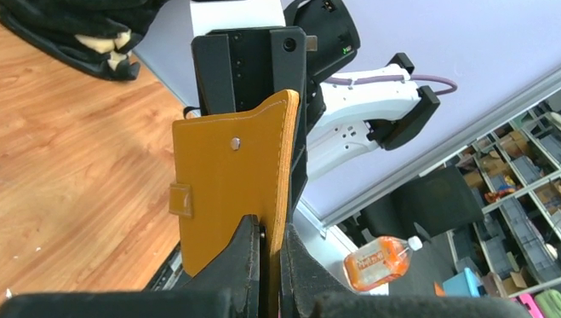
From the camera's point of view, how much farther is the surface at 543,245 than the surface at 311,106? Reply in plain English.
Something like 3799 millimetres.
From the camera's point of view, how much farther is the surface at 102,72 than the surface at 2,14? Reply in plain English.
Something like 101 millimetres.
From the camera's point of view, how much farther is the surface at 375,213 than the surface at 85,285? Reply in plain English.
Something like 2033 millimetres.
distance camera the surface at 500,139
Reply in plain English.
5572 millimetres, roughly.
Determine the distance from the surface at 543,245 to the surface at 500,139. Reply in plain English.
It comes to 1911 millimetres.
